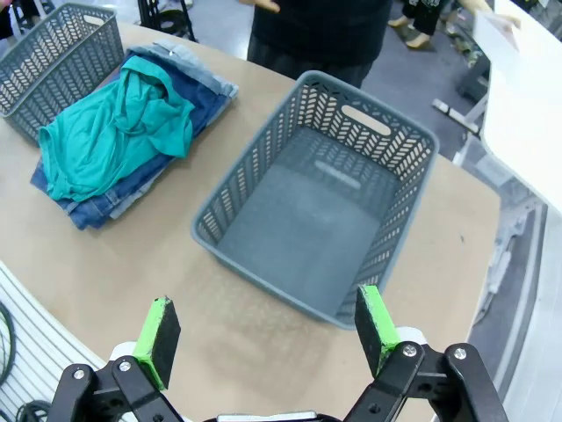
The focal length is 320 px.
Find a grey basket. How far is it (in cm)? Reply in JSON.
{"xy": [309, 215], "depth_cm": 49.0}
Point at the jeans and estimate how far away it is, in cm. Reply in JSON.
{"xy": [207, 91], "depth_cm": 48.5}
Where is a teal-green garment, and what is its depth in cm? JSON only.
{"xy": [108, 134], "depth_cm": 41.1}
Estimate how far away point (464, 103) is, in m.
1.822
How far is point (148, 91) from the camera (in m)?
0.420
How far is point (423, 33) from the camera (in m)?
1.974
